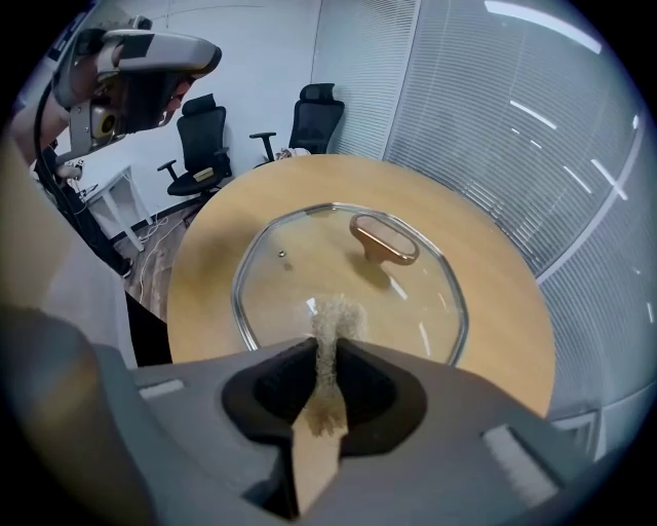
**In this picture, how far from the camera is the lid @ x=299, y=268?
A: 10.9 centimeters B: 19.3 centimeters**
B

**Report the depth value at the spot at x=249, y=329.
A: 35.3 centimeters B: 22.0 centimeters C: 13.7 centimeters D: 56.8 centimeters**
C

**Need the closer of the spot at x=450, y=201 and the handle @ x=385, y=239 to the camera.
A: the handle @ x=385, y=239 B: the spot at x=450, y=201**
A

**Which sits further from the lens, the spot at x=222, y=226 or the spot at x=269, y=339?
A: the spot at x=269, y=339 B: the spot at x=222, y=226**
B

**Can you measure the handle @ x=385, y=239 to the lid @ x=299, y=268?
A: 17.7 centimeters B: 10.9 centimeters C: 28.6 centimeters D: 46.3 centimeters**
B

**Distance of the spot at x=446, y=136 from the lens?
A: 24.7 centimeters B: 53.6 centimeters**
B

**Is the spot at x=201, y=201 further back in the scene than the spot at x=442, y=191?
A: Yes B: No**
A

